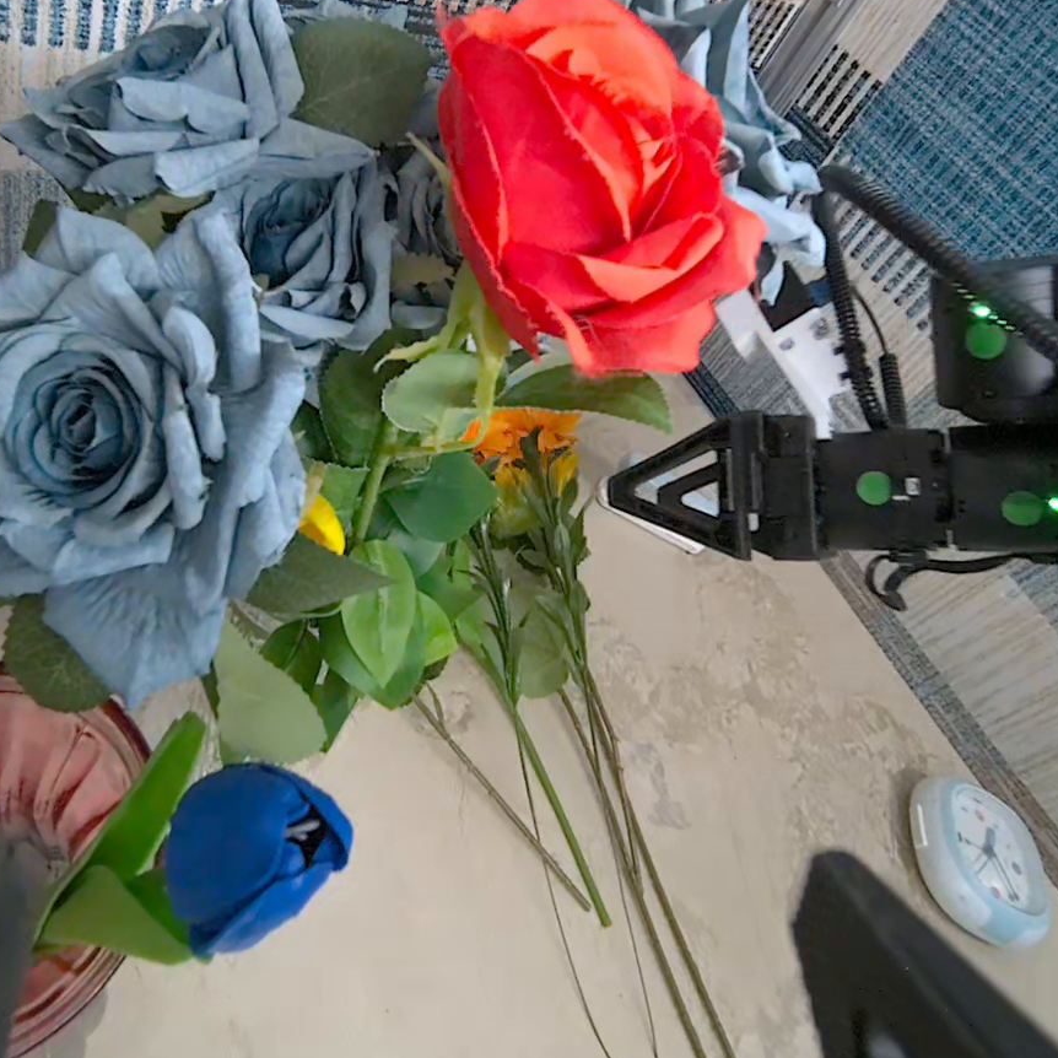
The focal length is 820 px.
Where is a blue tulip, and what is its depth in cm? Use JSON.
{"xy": [259, 842], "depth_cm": 16.5}
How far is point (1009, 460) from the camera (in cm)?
35.8
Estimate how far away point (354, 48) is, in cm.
23.0
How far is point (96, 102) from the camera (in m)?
0.213
